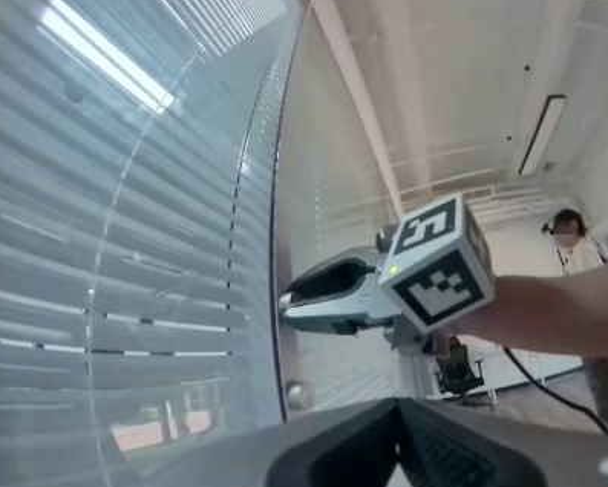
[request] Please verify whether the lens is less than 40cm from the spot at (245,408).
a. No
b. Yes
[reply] b.
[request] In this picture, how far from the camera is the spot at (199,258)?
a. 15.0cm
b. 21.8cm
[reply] b.
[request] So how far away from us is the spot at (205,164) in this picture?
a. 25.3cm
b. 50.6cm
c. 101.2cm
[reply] a.
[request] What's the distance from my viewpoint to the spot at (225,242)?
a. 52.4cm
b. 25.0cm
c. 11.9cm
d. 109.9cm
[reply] b.
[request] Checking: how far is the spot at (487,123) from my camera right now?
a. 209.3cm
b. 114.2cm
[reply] a.
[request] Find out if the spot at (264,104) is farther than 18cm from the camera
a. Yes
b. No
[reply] a.
